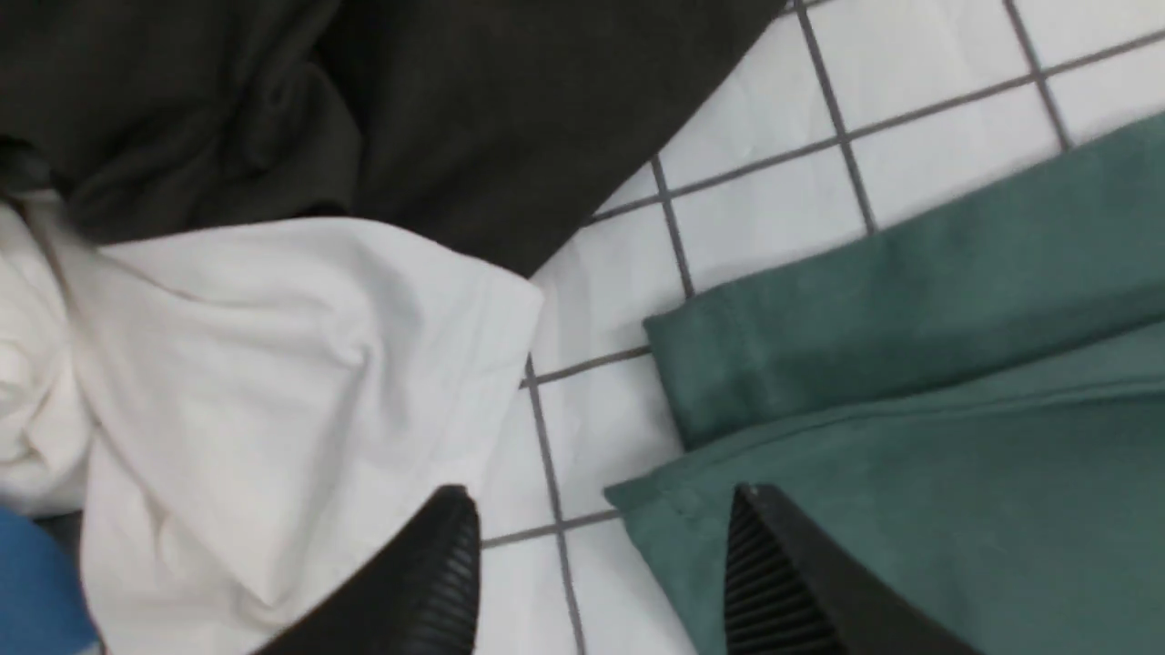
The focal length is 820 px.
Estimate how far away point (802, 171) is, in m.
0.210
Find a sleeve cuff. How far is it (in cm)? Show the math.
Location: (719, 365)
Opposite edges: (685, 306), (728, 434)
Span in pixels = sqrt((728 - 685)^2 + (434 - 306)^2) = 135 px
Real span: about 3.4 cm
Distance = focal length * real span / span in pixels = 820 * 3.4 / 135 = 20.7 cm
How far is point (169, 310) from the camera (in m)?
0.201
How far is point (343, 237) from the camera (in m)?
0.192
